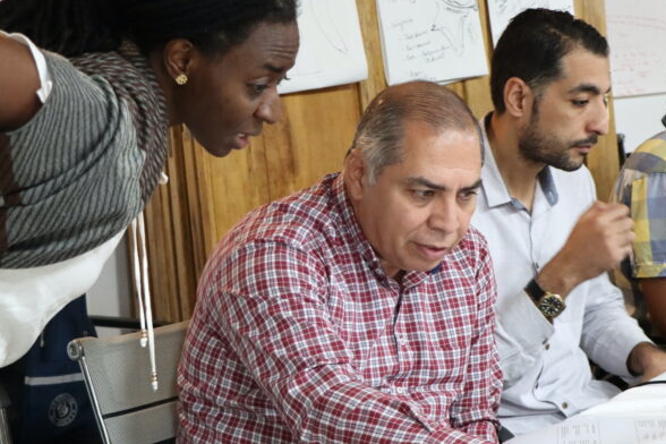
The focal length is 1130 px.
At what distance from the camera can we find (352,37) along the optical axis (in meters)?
3.04

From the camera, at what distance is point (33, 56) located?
1.02 metres

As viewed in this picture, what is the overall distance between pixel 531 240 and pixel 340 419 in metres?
1.04

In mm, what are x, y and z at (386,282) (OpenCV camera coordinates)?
(84, 94, 1760)

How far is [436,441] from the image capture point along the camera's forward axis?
51.9 inches

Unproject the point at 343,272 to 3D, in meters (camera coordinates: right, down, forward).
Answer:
(0.02, 0.08, 1.72)

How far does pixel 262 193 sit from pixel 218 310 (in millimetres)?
1197

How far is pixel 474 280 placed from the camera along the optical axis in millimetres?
1909

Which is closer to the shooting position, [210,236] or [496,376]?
[496,376]

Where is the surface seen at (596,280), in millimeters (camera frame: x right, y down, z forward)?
(584, 129, 2503)

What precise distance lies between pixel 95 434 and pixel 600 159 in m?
2.09

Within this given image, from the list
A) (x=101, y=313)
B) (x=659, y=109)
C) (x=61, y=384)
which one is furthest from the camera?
(x=659, y=109)

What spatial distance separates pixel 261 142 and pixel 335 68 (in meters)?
0.32

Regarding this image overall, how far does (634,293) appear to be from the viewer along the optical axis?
9.65ft

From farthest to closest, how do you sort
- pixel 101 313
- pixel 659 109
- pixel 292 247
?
1. pixel 659 109
2. pixel 101 313
3. pixel 292 247

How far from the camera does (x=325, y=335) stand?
1519mm

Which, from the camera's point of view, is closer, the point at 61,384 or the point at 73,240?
the point at 73,240

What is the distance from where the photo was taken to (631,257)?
104 inches

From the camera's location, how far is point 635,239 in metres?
2.59

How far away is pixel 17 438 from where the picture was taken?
2.36m

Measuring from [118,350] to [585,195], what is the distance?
1201 millimetres

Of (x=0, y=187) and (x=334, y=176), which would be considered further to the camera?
(x=334, y=176)

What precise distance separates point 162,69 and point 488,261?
877 millimetres
